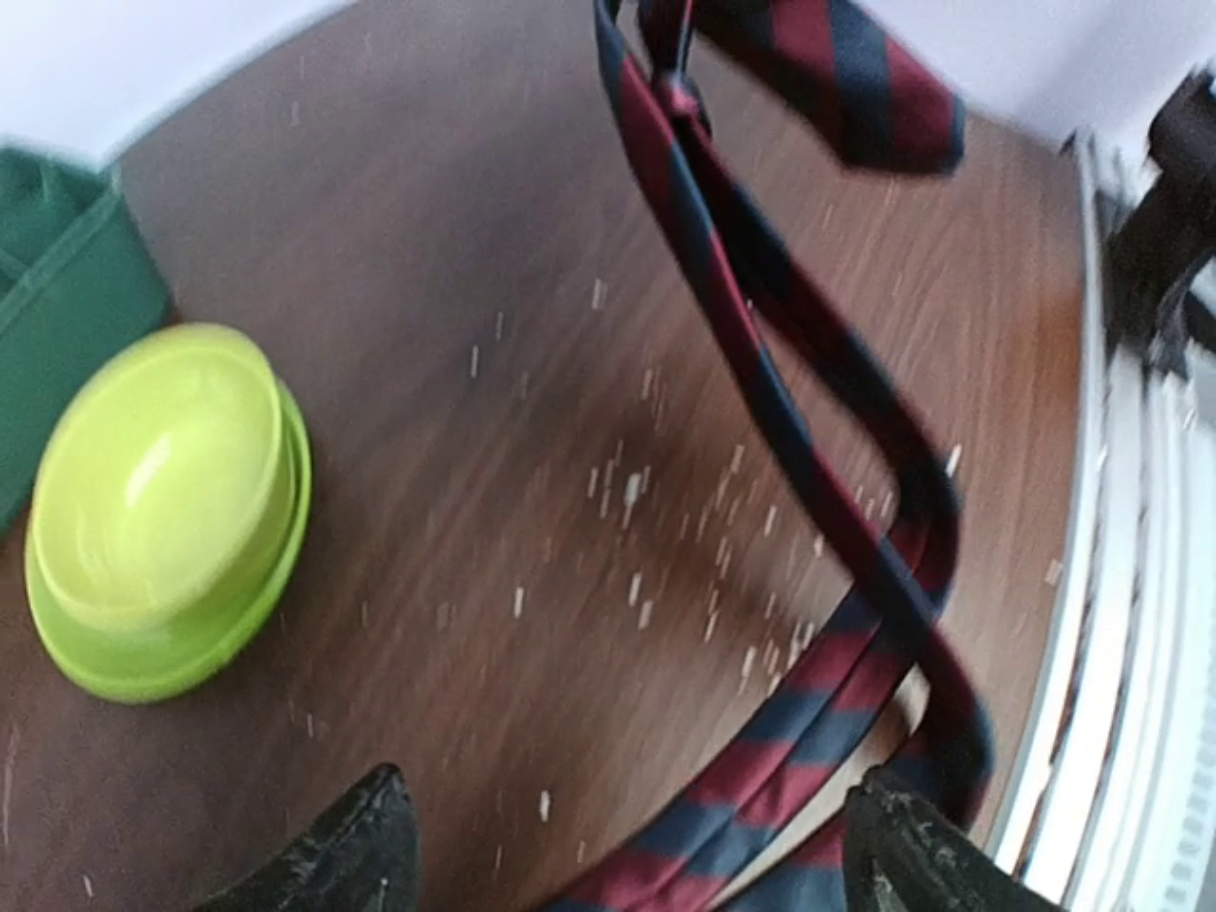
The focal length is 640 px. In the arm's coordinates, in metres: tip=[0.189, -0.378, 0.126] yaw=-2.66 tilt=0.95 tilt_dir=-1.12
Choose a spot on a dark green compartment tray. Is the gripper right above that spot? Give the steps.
Dark green compartment tray: pixel (82, 285)
Where the gripper would land: (615, 808)
Gap right in the image ≈ -0.248 m
Gap up in the image ≈ 0.177 m
Image right, in the arm's axes = (cos(yaw), sin(yaw)) = (cos(-2.66), sin(-2.66)) = (-0.886, -0.463)
Image up, in the arm's axes = (-sin(yaw), cos(yaw)) = (0.463, -0.886)
Move = gap right × image right + gap up × image up = -0.248 × (-0.886, -0.463) + 0.177 × (0.463, -0.886) = (0.302, -0.042) m
Target = tip + move = (0.189, -0.378) + (0.302, -0.042) = (0.491, -0.420) m
Length of the move = √(0.302² + (-0.042)²) = 0.305 m
Lined up (within 0.02 m)? 0.305 ≥ 0.02, so no
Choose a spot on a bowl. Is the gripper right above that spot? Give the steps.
Bowl: pixel (162, 489)
Where the gripper would land: (615, 808)
Gap right in the image ≈ -0.189 m
Gap up in the image ≈ 0.101 m
Image right, in the arm's axes = (cos(yaw), sin(yaw)) = (cos(-2.66), sin(-2.66)) = (-0.886, -0.463)
Image up, in the arm's axes = (-sin(yaw), cos(yaw)) = (0.463, -0.886)
Move = gap right × image right + gap up × image up = -0.189 × (-0.886, -0.463) + 0.101 × (0.463, -0.886) = (0.214, -0.002) m
Target = tip + move = (0.189, -0.378) + (0.214, -0.002) = (0.403, -0.380) m
Length of the move = √(0.214² + (-0.002)²) = 0.214 m
Lined up (within 0.02 m)? 0.214 ≥ 0.02, so no
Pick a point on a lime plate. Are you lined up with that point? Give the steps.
Lime plate: pixel (145, 665)
Where the gripper would land: (615, 808)
Gap right in the image ≈ -0.177 m
Gap up in the image ≈ 0.029 m
Image right, in the arm's axes = (cos(yaw), sin(yaw)) = (cos(-2.66), sin(-2.66)) = (-0.886, -0.463)
Image up, in the arm's axes = (-sin(yaw), cos(yaw)) = (0.463, -0.886)
Move = gap right × image right + gap up × image up = -0.177 × (-0.886, -0.463) + 0.029 × (0.463, -0.886) = (0.170, 0.056) m
Target = tip + move = (0.189, -0.378) + (0.170, 0.056) = (0.359, -0.322) m
Length of the move = √(0.170² + 0.056²) = 0.179 m
Lined up (within 0.02 m)? 0.179 ≥ 0.02, so no
